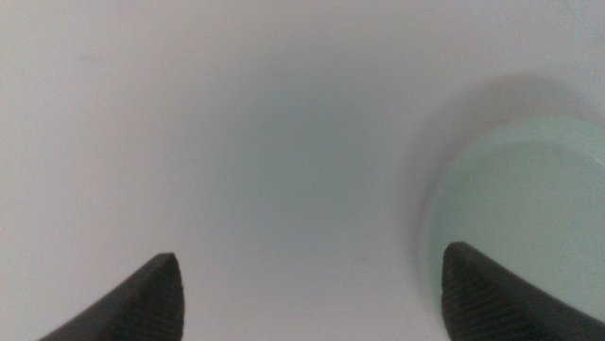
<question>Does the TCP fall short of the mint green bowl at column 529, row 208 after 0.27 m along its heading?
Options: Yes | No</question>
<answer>No</answer>
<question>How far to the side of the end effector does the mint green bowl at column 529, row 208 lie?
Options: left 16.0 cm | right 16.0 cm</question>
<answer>right 16.0 cm</answer>
